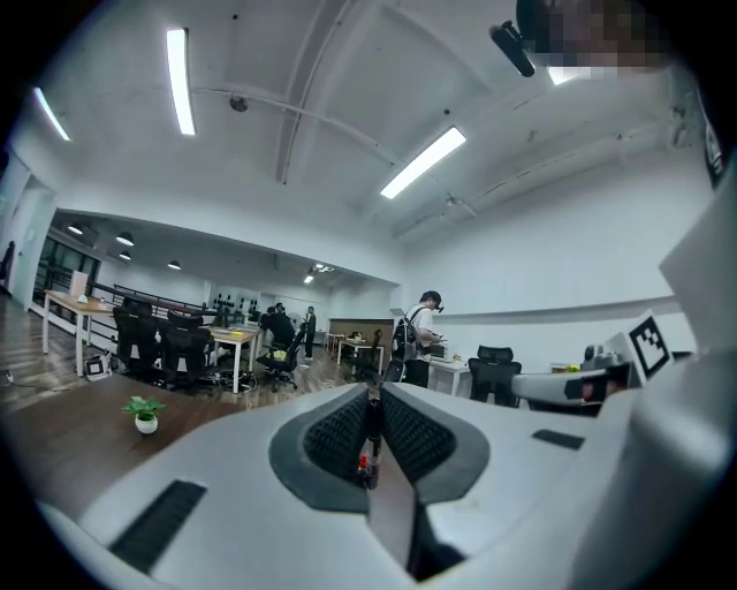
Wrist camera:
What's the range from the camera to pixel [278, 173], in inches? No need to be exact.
Roughly 93 inches.
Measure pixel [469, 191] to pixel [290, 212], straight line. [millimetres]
Roughly 2911 millimetres.
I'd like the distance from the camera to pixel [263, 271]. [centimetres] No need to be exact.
Roughly 438 centimetres.
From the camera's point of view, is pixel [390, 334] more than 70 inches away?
Yes.
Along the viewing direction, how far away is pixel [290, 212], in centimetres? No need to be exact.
Roughly 262 centimetres.
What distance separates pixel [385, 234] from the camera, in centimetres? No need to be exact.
Roughly 354 centimetres.
